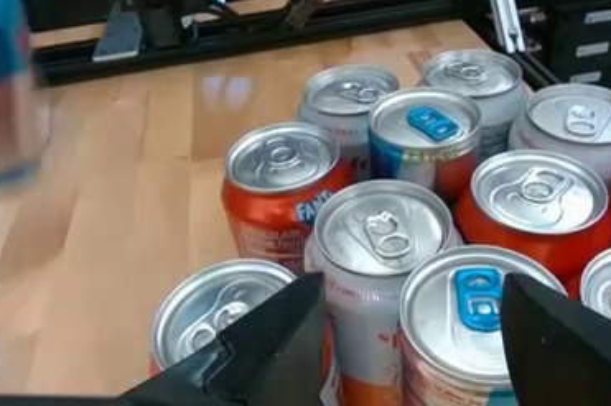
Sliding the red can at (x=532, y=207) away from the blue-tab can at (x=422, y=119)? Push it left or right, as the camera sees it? right
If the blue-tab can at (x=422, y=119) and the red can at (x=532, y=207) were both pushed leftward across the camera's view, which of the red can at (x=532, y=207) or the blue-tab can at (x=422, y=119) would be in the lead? the blue-tab can
